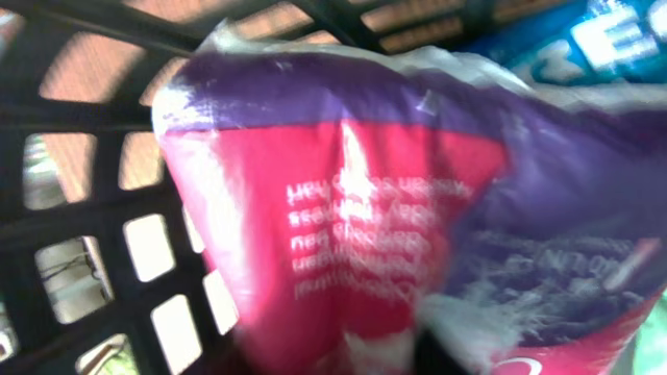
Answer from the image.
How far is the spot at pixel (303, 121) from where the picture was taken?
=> I'd estimate 6.1 centimeters.
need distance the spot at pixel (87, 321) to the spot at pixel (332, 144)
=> Best guess: 8.7 centimeters.
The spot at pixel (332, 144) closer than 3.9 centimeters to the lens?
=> no
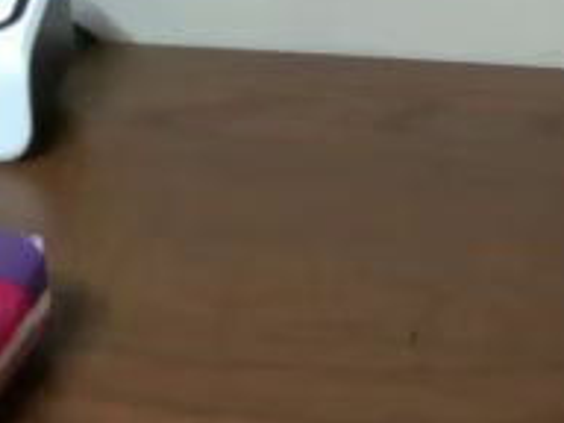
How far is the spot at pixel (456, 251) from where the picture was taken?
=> I'd estimate 42.6 centimeters.
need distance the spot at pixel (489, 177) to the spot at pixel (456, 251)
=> Best guess: 7.2 centimeters.
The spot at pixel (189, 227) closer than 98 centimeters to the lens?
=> yes
